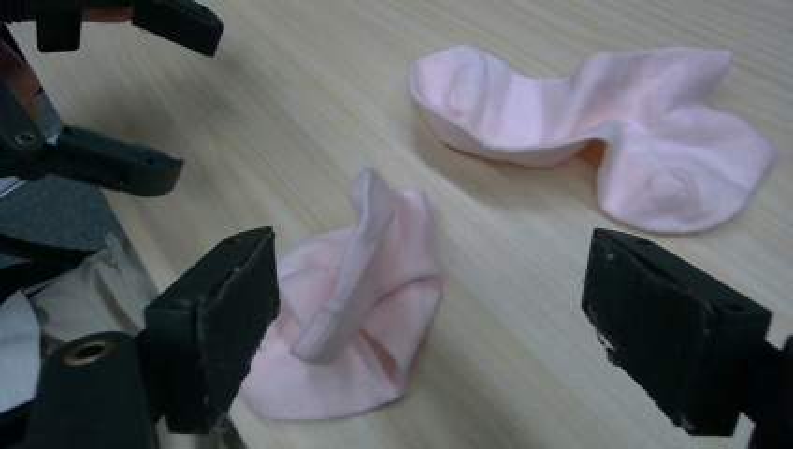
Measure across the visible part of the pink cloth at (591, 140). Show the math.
Real size ~ 14.4 cm
Endpoints: (442, 140), (764, 140)
Size in pixels = 764 - 442 = 322 px
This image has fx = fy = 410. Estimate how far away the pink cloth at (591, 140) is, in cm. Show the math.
Depth = focal length * real size / size in pixels = 410 * 14.4 / 322 = 18.3 cm
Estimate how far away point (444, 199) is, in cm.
19.5
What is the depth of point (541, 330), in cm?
16.4
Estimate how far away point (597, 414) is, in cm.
14.9
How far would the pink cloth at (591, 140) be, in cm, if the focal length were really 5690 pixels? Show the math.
Depth = focal length * real size / size in pixels = 5690 * 14.4 / 322 = 254.5 cm
